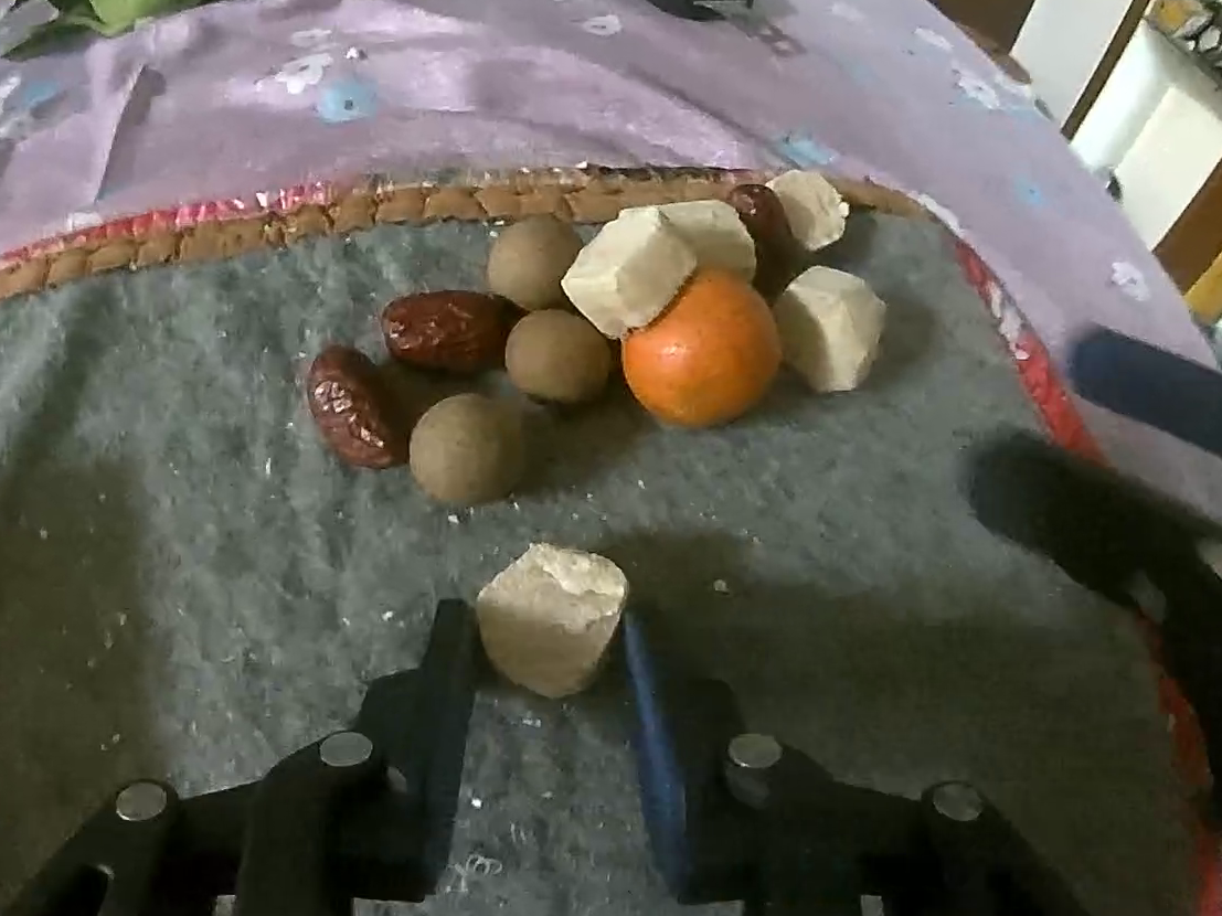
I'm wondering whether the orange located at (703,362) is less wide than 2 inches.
Yep.
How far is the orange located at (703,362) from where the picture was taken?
0.13 meters.
